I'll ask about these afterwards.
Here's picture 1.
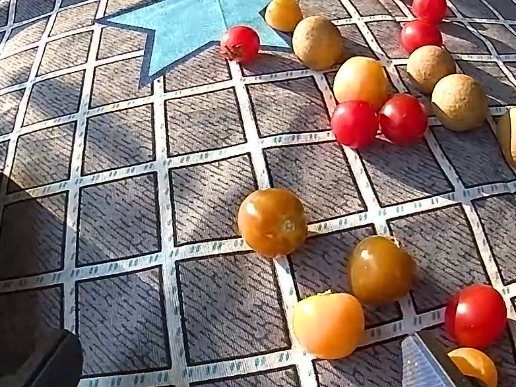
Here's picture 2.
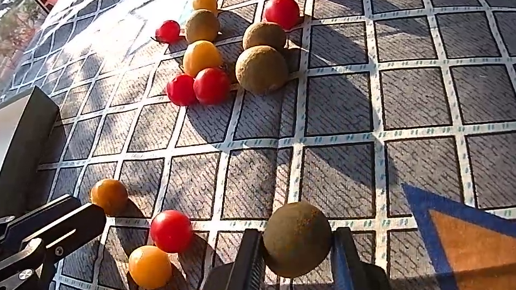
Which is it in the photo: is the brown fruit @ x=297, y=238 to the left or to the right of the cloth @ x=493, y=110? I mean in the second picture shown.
left
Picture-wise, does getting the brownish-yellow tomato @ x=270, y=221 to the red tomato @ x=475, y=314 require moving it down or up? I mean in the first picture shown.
down
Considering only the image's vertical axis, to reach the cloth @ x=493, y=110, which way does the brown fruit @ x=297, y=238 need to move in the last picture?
up
